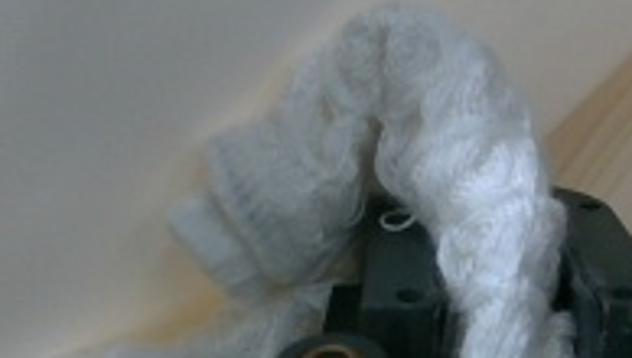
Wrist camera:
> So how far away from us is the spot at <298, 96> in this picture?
Approximately 93 millimeters.
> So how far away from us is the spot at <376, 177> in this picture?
Approximately 93 millimeters.
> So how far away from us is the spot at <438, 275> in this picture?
Approximately 84 millimeters.
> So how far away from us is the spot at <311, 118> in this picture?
Approximately 92 millimeters.
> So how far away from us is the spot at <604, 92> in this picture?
Approximately 168 millimeters.
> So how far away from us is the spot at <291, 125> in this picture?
Approximately 92 millimeters.
